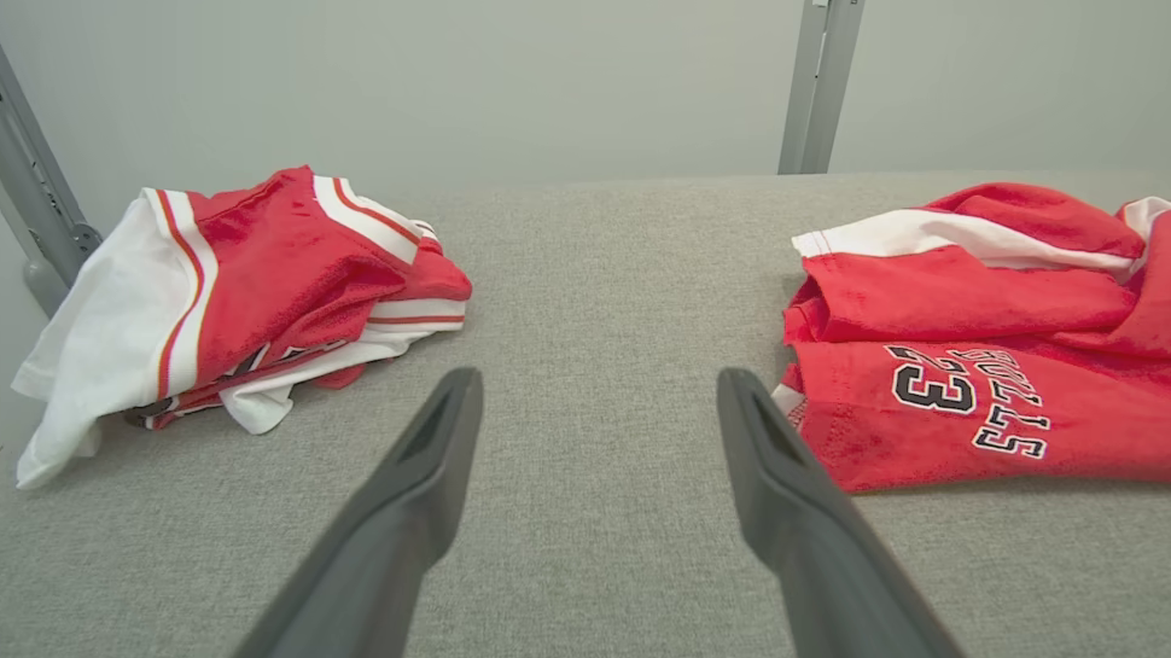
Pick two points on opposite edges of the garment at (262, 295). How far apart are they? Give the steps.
Actual size ≈ 19.8 cm
Edge pixels: (33, 351), (441, 253)
Apparent size = √((441 - 33)² + (351 - 253)²) = 420 px
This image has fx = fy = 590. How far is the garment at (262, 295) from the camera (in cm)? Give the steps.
Distance = focal length × actual size / apparent size = 590 × 19.8 / 420 = 27.8 cm
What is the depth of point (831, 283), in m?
0.277
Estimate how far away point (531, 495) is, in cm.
23.2
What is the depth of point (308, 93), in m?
0.723
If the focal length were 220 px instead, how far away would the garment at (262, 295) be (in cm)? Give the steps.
Distance = focal length × actual size / apparent size = 220 × 19.8 / 420 = 10.4 cm
